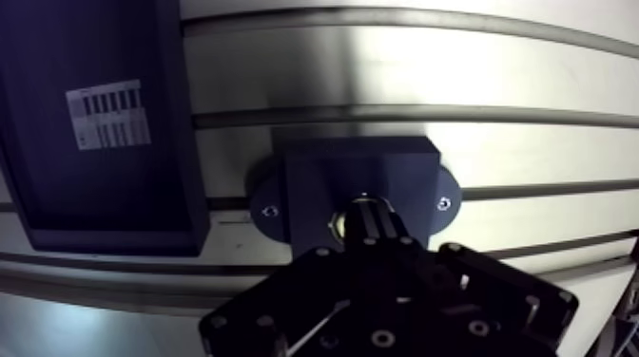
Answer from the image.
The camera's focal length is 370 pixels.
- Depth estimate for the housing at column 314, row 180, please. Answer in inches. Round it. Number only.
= 7
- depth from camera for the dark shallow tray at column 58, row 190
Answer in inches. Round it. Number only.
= 8
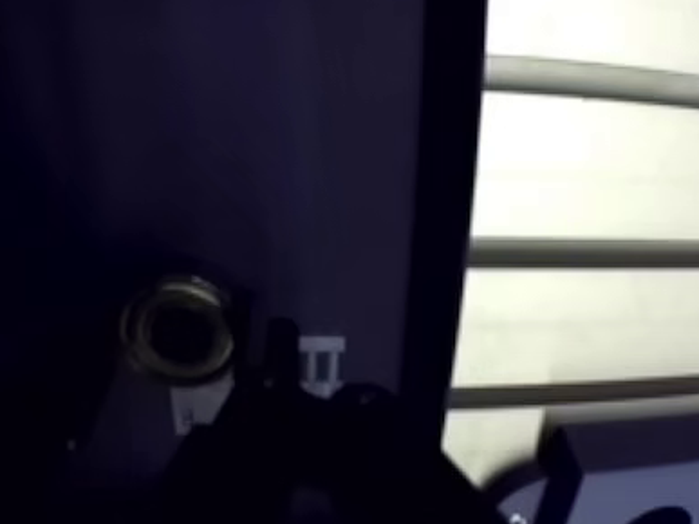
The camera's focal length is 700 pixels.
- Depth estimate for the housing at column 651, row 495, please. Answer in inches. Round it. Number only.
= 8
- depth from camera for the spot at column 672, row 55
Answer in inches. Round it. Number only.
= 7
